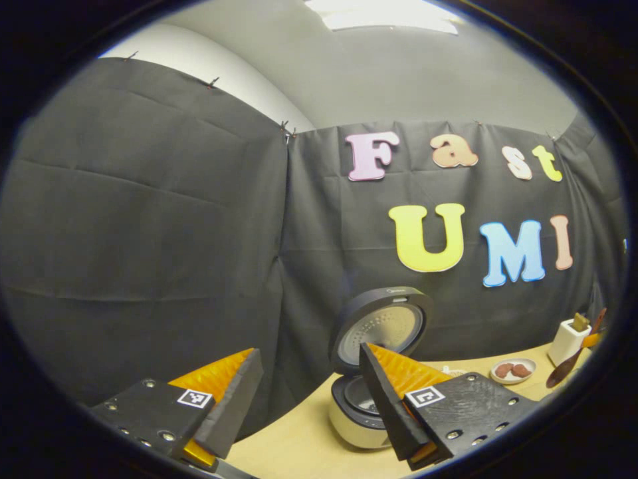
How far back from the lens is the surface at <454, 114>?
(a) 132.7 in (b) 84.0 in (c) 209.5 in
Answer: b
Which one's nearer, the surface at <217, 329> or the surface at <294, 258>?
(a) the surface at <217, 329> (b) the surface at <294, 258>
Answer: a
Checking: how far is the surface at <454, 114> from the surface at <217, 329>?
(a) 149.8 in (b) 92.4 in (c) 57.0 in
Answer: a
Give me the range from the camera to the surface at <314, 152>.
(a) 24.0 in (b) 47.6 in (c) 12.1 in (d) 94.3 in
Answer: b
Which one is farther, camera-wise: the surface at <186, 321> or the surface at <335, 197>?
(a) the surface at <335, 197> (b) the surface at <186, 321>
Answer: a
